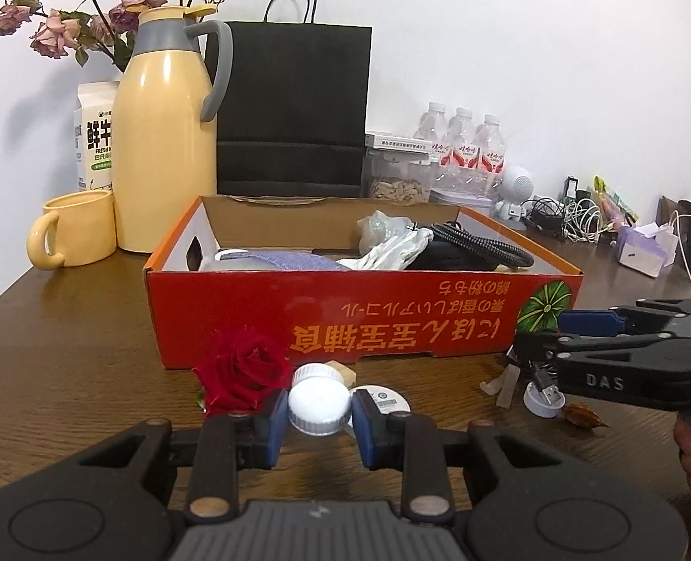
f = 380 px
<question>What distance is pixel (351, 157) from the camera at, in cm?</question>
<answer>57.2 centimeters</answer>
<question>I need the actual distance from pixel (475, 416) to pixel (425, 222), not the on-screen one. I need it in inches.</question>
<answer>11.9 inches</answer>
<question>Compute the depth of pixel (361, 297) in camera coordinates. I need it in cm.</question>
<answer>23.0 centimeters</answer>
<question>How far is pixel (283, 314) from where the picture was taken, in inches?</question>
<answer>8.8 inches</answer>
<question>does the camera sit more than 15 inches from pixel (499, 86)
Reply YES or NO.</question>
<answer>YES</answer>
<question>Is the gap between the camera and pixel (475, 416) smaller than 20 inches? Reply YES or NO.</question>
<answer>YES</answer>
